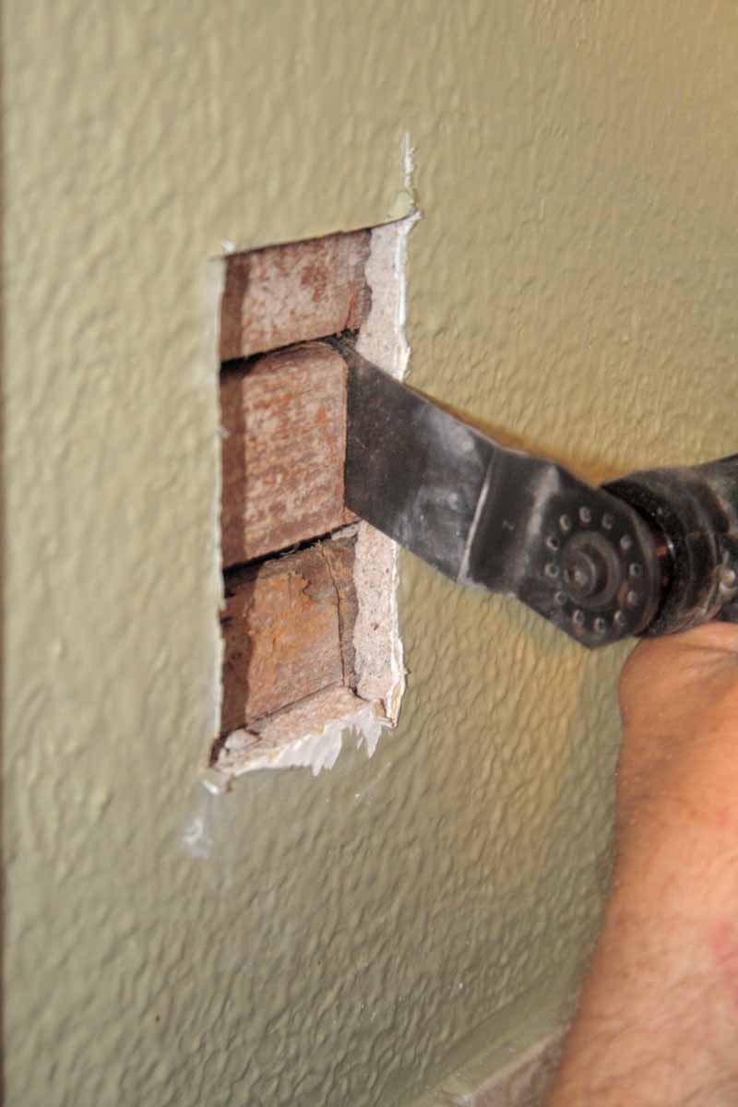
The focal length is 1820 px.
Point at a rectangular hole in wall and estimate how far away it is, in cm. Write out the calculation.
Position in the image: (301, 508)
Opposite edges: (297, 760), (310, 243)
Size in pixels = sqrt((310 - 297)^2 + (760 - 243)^2) = 517 px
Physical size: about 9.6 cm
Depth = focal length * physical size / size in pixels = 1820 * 9.6 / 517 = 33.8 cm
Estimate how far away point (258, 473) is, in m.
0.33
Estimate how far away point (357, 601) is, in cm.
36.1
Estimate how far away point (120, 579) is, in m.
0.30
